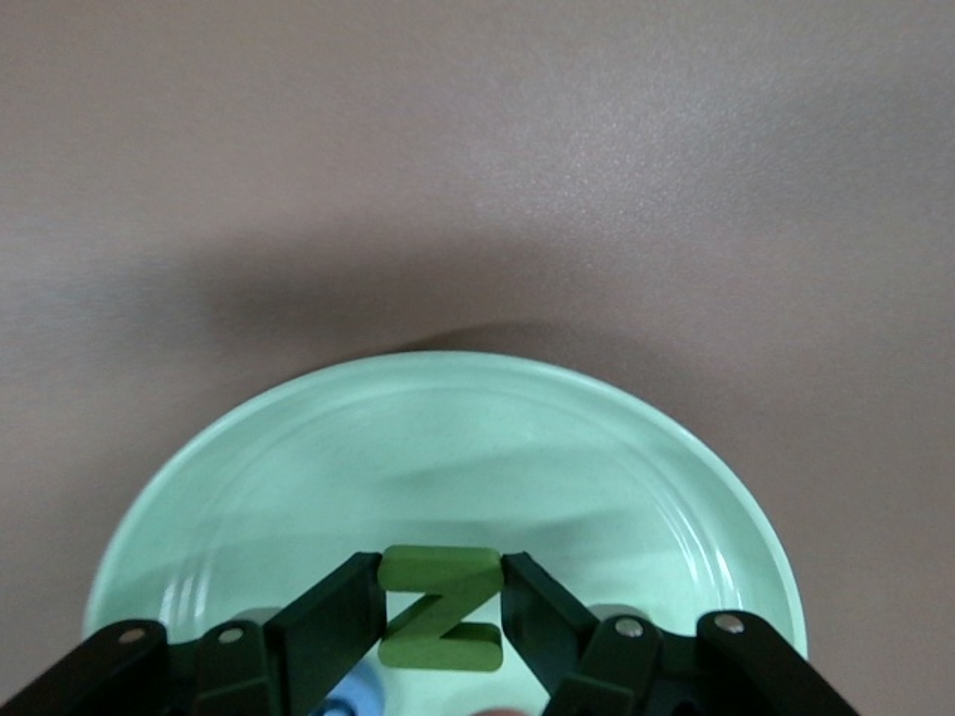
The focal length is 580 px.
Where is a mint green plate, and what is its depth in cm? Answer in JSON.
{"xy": [502, 454], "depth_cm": 17.0}
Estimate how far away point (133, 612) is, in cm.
16.2
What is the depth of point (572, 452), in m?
0.168
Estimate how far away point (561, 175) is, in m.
0.157
